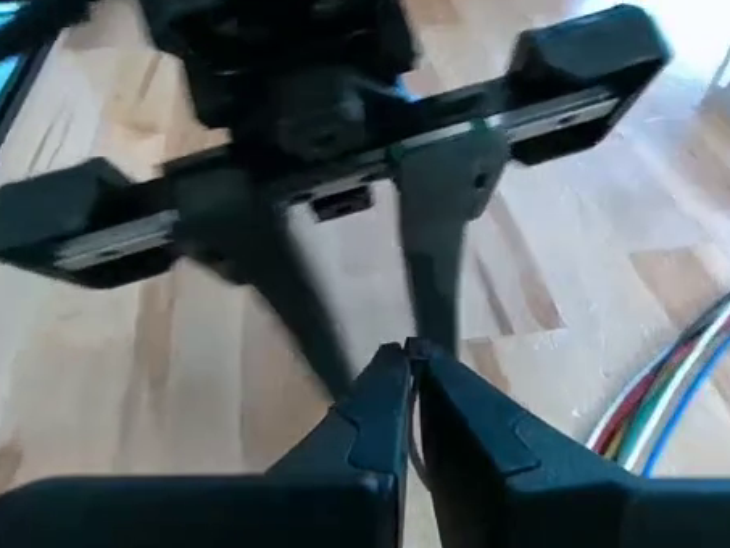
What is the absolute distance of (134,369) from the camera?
20.8 cm

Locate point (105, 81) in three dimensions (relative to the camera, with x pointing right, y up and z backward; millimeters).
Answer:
(-185, 138, -373)

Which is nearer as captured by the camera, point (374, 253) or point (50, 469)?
point (50, 469)

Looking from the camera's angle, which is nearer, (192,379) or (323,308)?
(323,308)

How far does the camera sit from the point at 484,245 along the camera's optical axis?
0.250 meters

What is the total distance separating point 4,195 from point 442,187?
11.8cm

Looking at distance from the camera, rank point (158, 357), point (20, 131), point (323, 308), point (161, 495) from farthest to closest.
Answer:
point (20, 131) > point (158, 357) > point (323, 308) > point (161, 495)

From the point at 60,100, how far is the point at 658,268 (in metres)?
0.381

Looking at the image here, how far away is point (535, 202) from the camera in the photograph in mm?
270

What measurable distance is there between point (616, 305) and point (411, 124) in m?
0.140

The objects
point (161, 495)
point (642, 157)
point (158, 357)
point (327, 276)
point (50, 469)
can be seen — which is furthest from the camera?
point (642, 157)

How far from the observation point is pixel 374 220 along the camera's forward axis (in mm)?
263

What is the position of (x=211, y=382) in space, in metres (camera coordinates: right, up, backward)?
(-0.060, -0.043, -0.204)

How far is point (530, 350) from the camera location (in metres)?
0.210

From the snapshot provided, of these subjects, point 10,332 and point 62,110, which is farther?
point 62,110

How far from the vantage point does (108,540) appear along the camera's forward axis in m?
0.034

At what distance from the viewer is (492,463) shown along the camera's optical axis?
61 mm

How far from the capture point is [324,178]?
14.2 cm

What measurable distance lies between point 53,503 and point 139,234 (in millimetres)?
129

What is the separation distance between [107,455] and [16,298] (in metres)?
0.098

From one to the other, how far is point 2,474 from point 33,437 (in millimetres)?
15

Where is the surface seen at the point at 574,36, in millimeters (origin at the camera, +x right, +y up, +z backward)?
(56, 64, -139)

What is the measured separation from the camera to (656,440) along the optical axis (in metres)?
0.184
